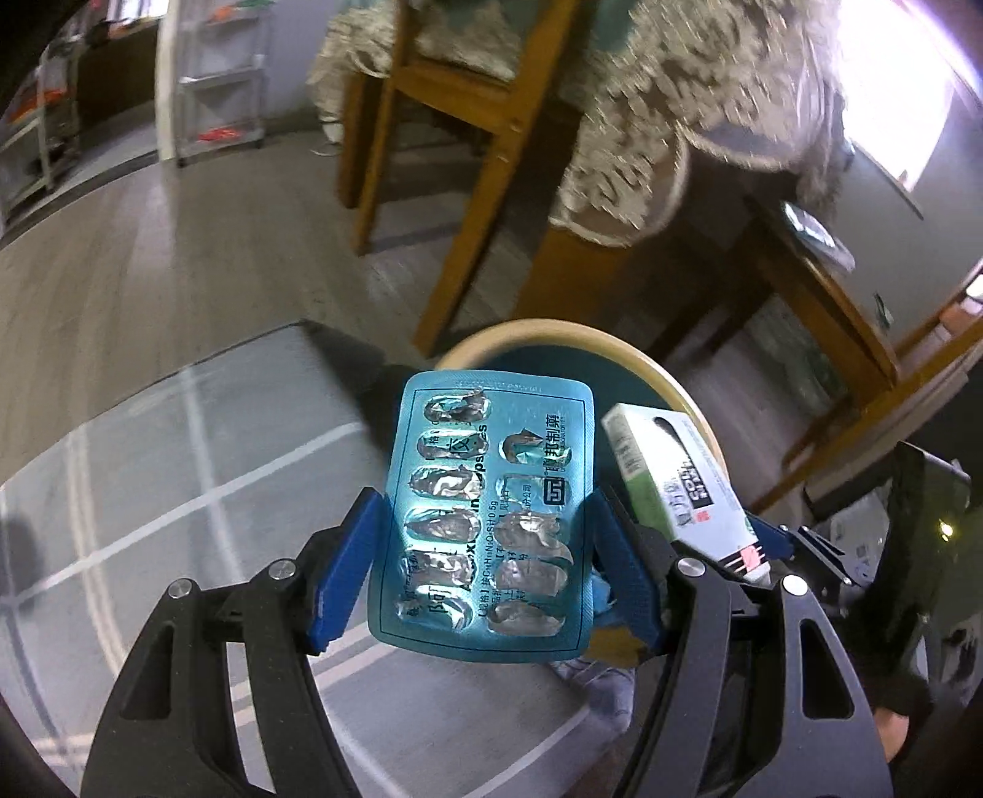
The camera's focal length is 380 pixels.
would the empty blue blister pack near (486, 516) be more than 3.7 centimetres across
Yes.
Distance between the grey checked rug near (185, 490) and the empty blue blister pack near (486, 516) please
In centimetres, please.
Best guess: 21.0 centimetres.
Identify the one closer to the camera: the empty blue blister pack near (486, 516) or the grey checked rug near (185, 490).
the empty blue blister pack
